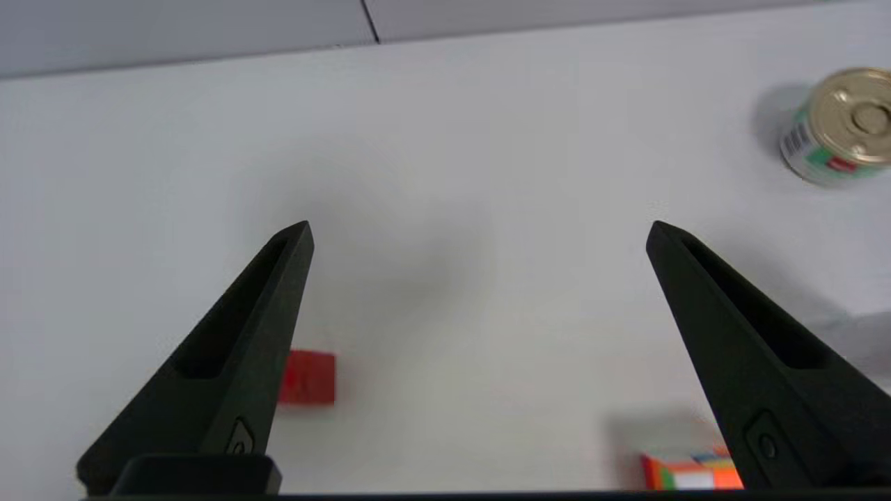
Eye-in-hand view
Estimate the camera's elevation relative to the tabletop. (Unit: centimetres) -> 30.0
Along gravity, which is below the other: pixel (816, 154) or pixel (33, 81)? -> pixel (33, 81)
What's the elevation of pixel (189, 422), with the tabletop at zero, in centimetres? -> 23.5
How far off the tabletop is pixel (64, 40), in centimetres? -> 3.3
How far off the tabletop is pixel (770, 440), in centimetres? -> 21.2
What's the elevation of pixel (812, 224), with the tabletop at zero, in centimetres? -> 0.0
